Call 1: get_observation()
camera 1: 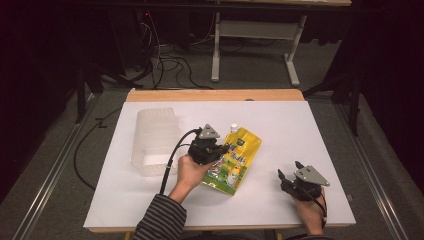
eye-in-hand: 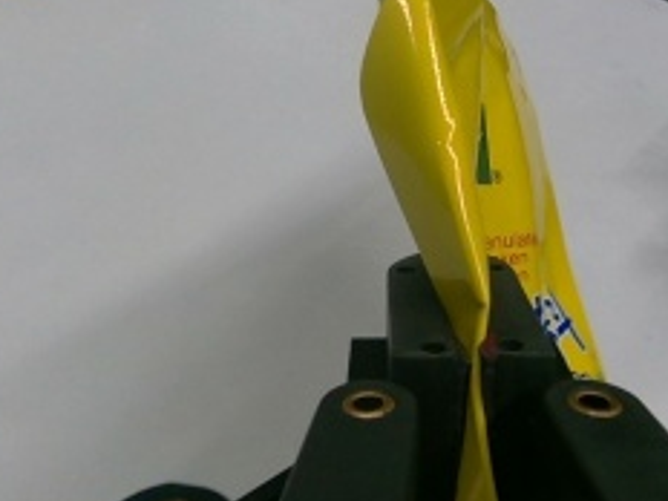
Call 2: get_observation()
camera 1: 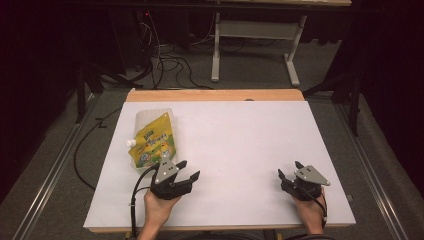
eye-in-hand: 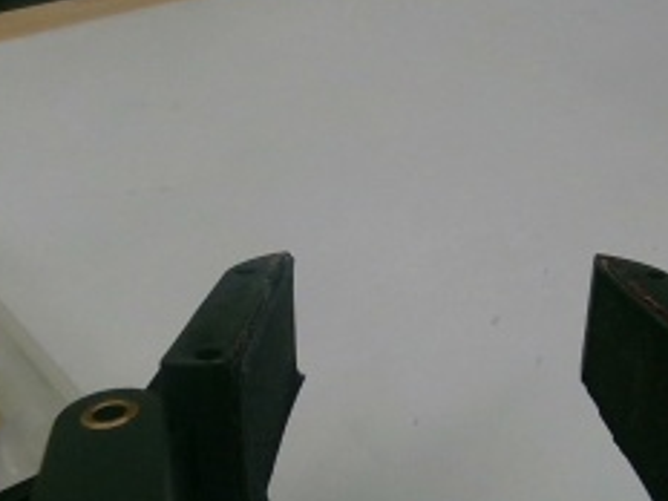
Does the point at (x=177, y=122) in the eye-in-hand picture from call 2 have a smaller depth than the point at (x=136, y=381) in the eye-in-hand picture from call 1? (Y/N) N
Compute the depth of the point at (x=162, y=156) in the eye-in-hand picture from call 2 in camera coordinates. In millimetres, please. 298 millimetres
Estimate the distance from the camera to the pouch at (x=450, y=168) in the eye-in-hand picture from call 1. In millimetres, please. 87 millimetres
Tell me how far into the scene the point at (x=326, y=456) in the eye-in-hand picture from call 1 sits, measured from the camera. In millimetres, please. 63 millimetres
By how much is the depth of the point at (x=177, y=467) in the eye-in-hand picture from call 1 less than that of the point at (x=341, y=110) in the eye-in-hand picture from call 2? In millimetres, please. 138 millimetres
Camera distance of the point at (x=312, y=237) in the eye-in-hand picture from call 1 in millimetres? 248 millimetres
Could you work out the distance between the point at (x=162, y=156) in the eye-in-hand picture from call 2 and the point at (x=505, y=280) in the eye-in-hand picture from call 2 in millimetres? 166 millimetres
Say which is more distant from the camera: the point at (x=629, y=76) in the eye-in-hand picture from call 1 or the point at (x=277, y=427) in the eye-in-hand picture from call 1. The point at (x=629, y=76) in the eye-in-hand picture from call 1
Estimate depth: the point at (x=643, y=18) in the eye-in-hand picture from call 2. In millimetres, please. 426 millimetres
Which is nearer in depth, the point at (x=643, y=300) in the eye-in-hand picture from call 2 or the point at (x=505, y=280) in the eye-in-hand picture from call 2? The point at (x=643, y=300) in the eye-in-hand picture from call 2
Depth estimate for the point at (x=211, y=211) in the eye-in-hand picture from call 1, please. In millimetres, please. 252 millimetres
